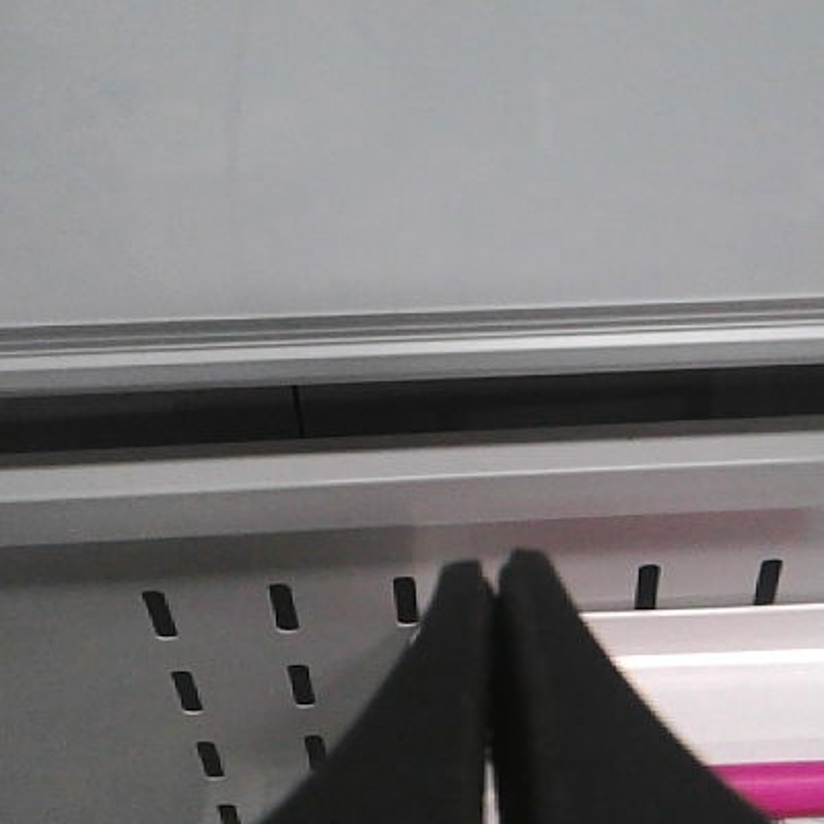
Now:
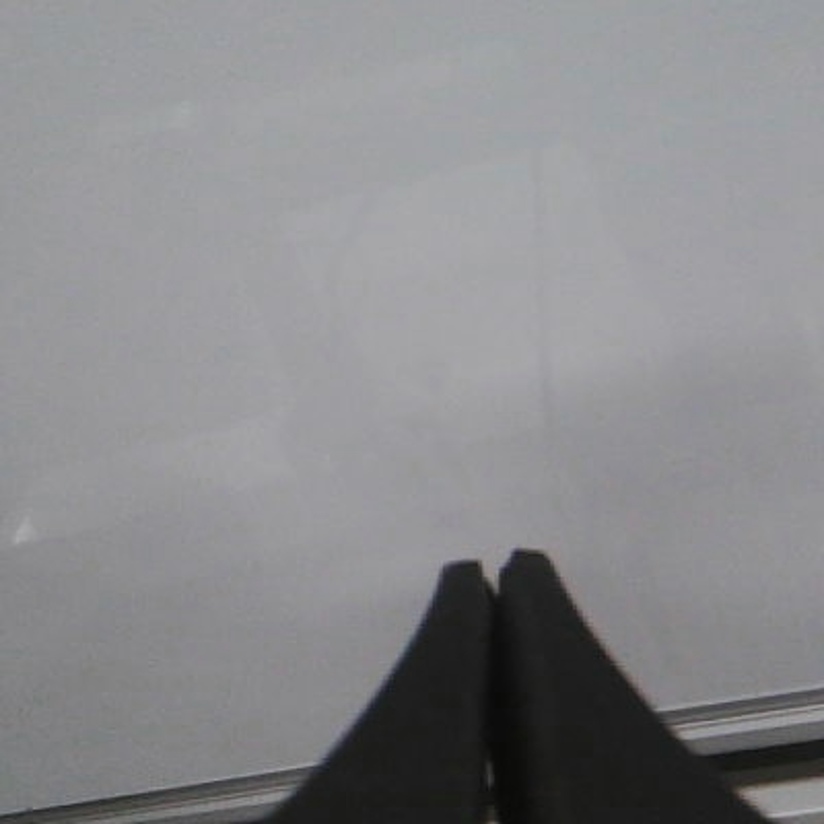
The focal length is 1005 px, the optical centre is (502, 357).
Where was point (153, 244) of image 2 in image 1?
out of view
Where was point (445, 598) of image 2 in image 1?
on the gripper
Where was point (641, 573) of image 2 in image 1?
[285, 128]
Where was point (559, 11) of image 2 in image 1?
out of view
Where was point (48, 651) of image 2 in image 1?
out of view
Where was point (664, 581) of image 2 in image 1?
[312, 148]
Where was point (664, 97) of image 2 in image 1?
out of view
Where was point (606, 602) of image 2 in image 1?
[234, 164]
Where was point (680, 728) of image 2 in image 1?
[301, 347]
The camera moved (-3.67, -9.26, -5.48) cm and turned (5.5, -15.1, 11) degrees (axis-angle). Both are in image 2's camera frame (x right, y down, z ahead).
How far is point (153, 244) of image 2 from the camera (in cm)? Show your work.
In image 1: out of view, so can't triangulate
Estimated depth ~ 27.1 cm
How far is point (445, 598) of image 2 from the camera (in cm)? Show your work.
In image 1: it moves with the camera, so can't triangulate
Estimated depth ~ 10.1 cm
